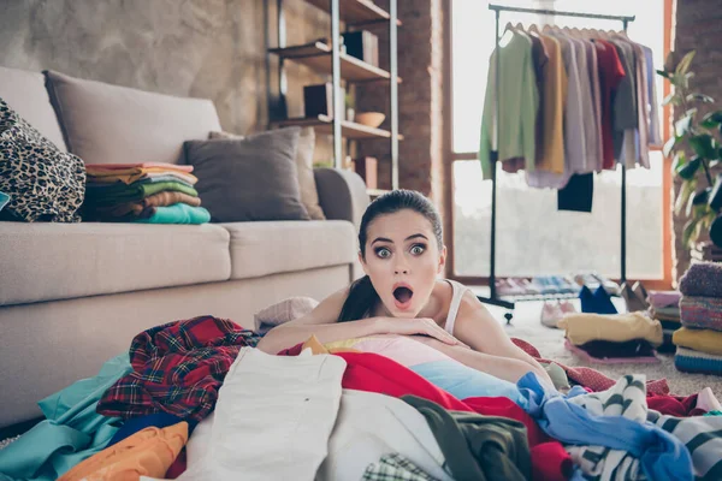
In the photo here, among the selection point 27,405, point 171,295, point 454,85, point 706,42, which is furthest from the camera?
point 454,85

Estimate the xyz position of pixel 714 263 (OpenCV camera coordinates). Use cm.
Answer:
(115, 8, 199)

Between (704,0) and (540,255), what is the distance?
6.92 ft

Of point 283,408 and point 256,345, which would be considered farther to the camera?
point 256,345

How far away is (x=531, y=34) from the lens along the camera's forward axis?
10.6 ft

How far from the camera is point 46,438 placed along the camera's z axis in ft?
3.33

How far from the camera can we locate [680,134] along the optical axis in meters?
3.89

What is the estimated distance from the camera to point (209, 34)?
3.48m

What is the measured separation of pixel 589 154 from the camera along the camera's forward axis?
3.22 m

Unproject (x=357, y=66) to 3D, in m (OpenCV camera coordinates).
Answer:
(-0.02, -1.20, 4.25)

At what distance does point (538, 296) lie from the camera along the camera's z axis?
3.35 m

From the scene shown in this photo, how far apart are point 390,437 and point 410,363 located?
1.09 feet

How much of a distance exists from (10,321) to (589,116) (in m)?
2.82

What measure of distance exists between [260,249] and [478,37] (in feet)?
11.7

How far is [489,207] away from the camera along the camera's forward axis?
5016mm

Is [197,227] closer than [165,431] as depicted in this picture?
No

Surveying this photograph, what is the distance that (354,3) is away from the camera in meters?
4.25

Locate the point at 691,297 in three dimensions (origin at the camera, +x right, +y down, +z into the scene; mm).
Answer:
(1073, 186, 1994)

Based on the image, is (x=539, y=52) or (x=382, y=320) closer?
(x=382, y=320)

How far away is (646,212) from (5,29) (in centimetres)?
423

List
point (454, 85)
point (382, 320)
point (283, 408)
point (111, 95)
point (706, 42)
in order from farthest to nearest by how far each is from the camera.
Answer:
1. point (454, 85)
2. point (706, 42)
3. point (111, 95)
4. point (382, 320)
5. point (283, 408)

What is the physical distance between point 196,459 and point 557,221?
14.7ft

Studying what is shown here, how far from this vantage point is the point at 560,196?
11.3 feet
